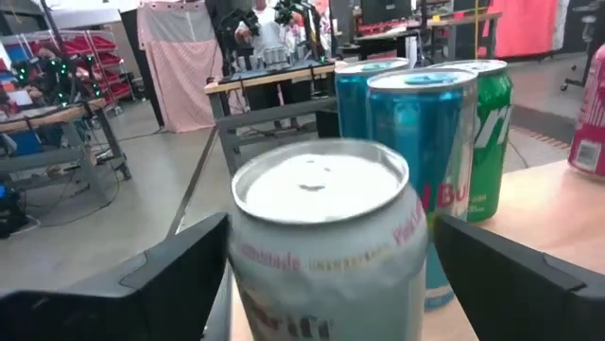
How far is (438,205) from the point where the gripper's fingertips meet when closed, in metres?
0.07

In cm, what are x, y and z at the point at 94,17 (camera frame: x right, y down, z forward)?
(-351.4, -258.8, 503.9)

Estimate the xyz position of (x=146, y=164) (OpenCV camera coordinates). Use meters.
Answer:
(-1.767, -0.100, 3.405)

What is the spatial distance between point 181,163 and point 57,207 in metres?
1.14

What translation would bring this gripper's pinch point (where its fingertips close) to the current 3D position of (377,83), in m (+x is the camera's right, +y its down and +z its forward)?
(0.026, -0.064, 0.044)

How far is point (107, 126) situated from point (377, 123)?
340.9cm

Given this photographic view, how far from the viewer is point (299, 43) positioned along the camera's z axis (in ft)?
9.80

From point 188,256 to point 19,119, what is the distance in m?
3.13

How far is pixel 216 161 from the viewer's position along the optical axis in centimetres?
317.0

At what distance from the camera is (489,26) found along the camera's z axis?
3.64m

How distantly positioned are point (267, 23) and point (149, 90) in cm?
239.9

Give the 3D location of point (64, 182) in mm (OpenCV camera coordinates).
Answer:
(-2109, 79, 2658)

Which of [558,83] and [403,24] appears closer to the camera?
[403,24]

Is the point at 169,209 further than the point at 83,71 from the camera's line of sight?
No

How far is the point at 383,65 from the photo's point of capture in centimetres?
21.5

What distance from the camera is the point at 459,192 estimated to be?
0.16 m

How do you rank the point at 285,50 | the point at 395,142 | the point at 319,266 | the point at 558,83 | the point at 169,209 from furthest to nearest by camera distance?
the point at 558,83
the point at 285,50
the point at 169,209
the point at 395,142
the point at 319,266

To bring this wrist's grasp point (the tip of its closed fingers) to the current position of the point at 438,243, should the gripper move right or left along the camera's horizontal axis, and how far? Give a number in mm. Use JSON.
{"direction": "right", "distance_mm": 35}

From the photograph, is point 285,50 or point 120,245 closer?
point 120,245

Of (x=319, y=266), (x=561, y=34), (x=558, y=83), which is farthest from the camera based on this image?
(x=561, y=34)

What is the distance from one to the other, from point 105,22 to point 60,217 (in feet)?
13.56

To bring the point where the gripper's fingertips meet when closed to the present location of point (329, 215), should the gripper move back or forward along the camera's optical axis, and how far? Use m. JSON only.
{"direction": "back", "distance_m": 0.031}

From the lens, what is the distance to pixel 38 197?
268.9 cm

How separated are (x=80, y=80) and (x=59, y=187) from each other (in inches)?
39.78

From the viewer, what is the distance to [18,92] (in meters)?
2.63

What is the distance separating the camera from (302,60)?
292.2 centimetres

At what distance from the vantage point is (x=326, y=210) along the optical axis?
0.08 m
